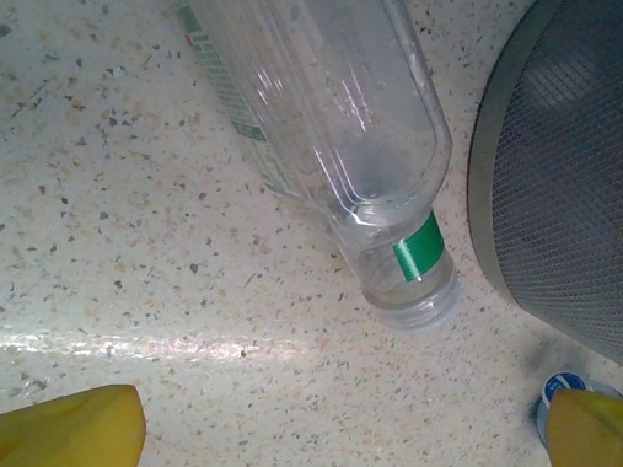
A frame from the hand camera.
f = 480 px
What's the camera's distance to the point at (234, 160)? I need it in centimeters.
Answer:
18.6 centimeters
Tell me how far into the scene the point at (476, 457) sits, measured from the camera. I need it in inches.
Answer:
12.8 inches
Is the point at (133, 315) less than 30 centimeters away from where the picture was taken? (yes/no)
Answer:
Yes
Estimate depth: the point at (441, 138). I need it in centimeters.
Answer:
15.8 centimeters
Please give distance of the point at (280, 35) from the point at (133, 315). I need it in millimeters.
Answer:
118 millimeters
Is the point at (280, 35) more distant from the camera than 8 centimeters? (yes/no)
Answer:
Yes
